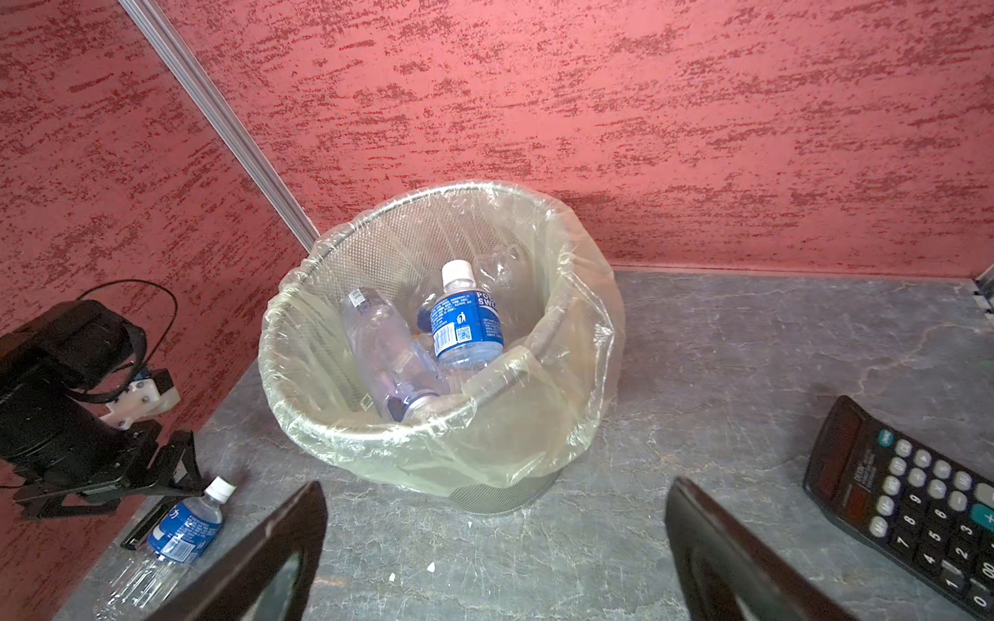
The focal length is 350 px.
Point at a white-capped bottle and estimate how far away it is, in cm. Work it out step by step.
Position in the image: (467, 335)
Endpoints: (431, 318), (496, 310)
Size in pixels = sqrt((496 - 431)**2 + (318 - 310)**2) = 65 px
Real size ~ 5.8 cm
Depth = focal length * real size / size in pixels = 350 * 5.8 / 65 = 31.2 cm
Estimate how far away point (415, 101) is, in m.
0.533
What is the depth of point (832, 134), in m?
0.408
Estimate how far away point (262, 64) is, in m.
0.576
